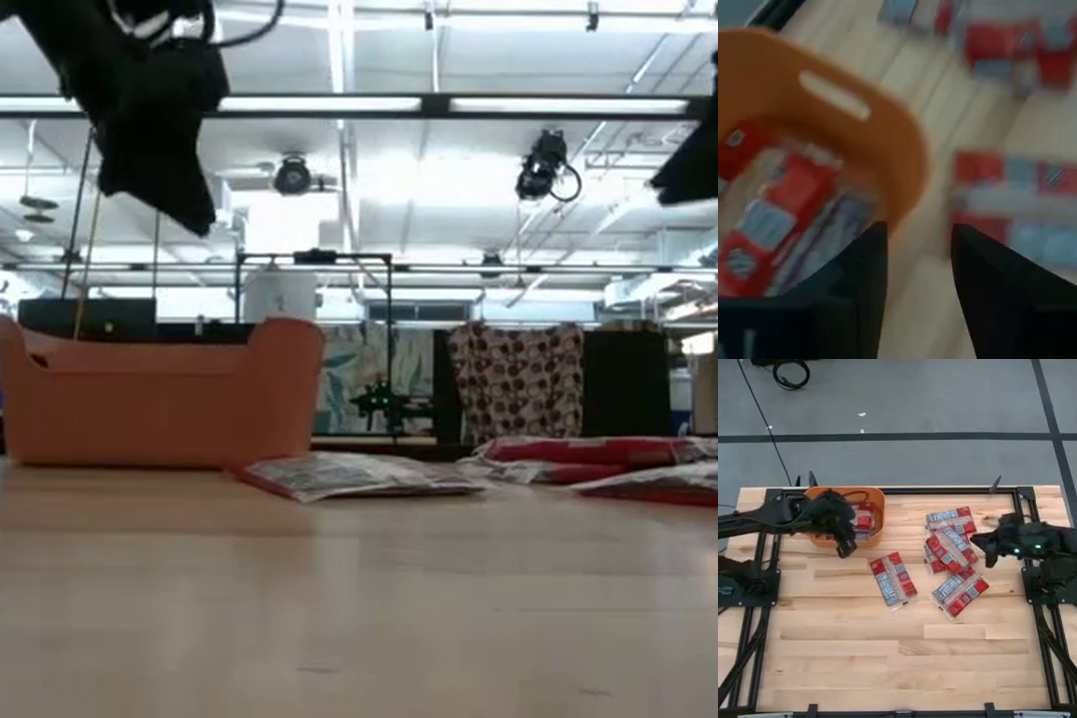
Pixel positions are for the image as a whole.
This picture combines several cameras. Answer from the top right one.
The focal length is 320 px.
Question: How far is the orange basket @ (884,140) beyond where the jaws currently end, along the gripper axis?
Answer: Around 13.8 cm to go.

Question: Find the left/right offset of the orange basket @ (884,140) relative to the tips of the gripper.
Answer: About 1.9 cm to the left.

